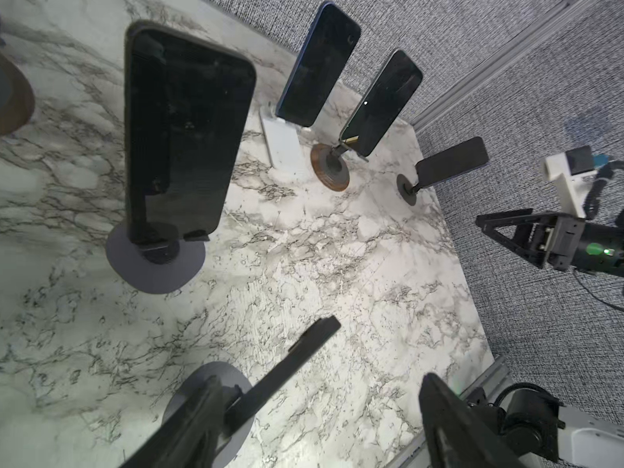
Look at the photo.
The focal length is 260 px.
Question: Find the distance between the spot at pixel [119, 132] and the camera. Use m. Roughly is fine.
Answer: Depth: 0.29 metres.

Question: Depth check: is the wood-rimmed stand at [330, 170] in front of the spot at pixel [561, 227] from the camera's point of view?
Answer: No.

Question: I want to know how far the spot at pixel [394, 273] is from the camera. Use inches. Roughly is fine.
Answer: 20 inches.

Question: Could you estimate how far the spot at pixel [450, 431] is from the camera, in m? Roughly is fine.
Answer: Looks like 0.07 metres.

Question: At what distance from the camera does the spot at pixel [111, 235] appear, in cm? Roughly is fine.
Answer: Maybe 25 centimetres.

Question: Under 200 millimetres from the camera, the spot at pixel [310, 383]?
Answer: No.

